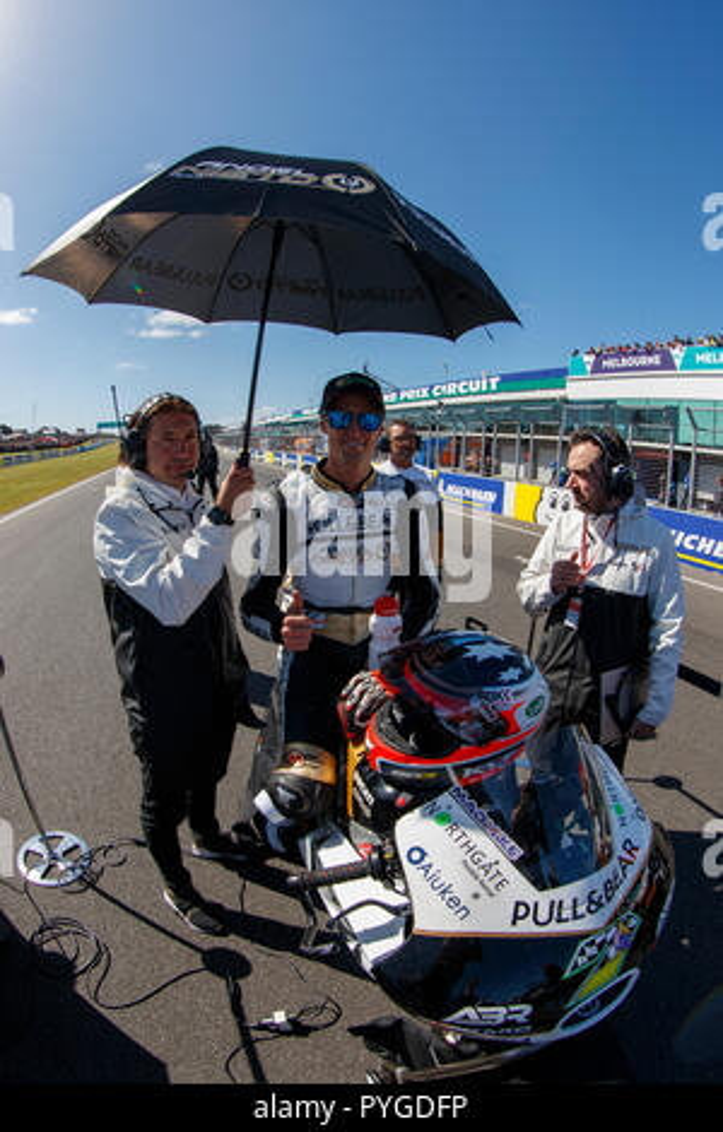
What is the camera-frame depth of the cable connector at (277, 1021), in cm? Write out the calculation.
Edge pixels: (257, 1022), (294, 1026)
Physical span across the view ≈ 13.0 cm
Apparent span = √((294 - 257)² + (1026 - 1022)²) = 37 px
Focal length ≈ 600 px
Distance = focal length × physical span / apparent span = 600 × 13.0 / 37 = 210.8 cm
